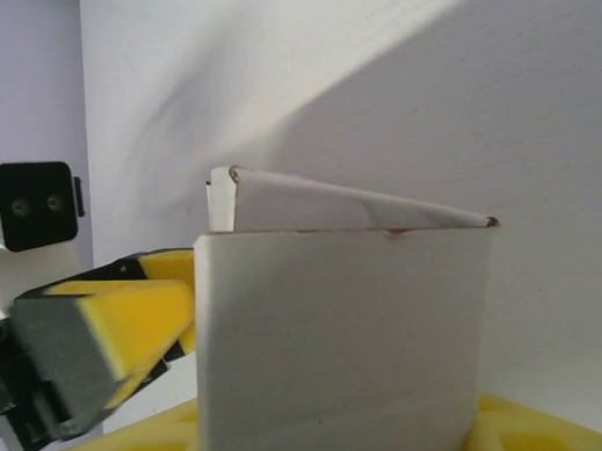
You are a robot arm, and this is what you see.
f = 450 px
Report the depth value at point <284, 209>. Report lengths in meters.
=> Roughly 0.065 meters.
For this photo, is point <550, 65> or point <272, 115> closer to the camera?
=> That's point <550, 65>.
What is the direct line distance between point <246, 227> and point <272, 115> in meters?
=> Around 0.182 meters.
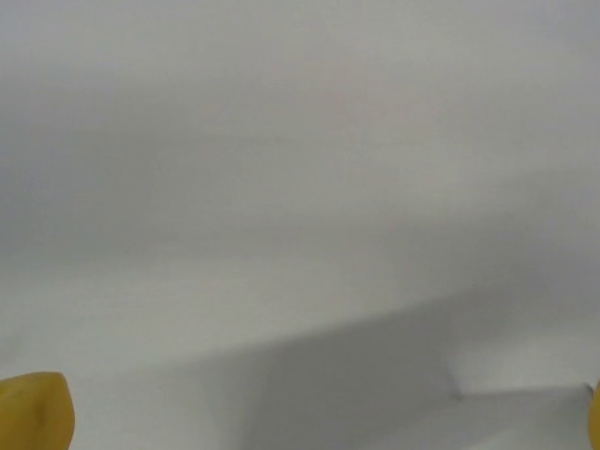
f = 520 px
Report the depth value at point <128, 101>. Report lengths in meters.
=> Roughly 0.305 meters.
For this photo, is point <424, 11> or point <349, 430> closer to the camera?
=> That's point <349, 430>.
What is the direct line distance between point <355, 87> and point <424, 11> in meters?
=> Around 0.124 meters.
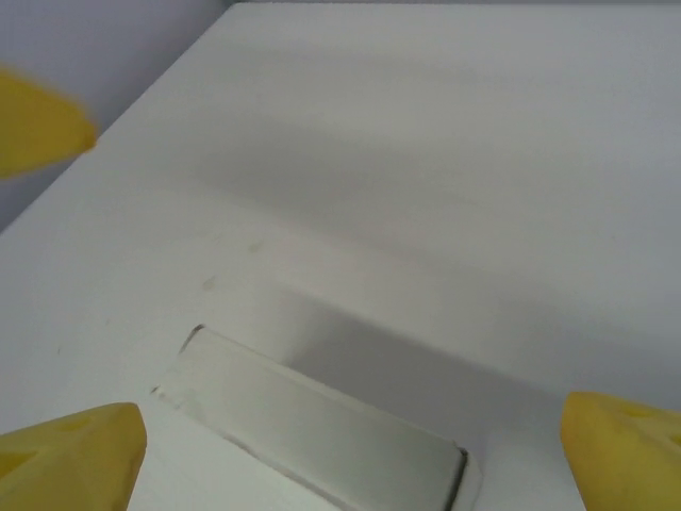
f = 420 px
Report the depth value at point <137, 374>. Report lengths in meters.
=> Roughly 0.349 meters.
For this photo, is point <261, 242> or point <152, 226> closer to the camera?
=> That's point <261, 242>.
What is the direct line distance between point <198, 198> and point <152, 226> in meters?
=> Around 0.058 meters.
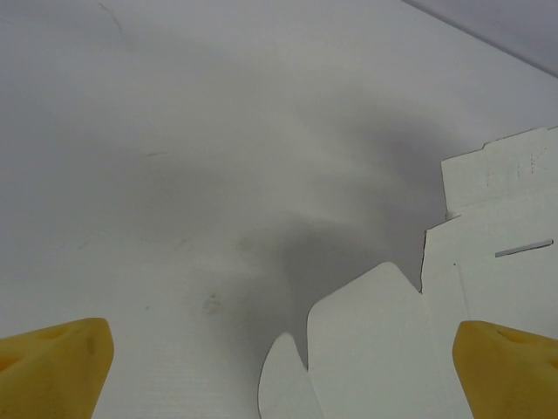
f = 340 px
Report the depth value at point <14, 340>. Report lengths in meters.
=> Roughly 0.077 meters.
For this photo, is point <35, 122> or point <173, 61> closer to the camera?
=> That's point <35, 122>.
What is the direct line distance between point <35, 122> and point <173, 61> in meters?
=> Around 0.122 meters.
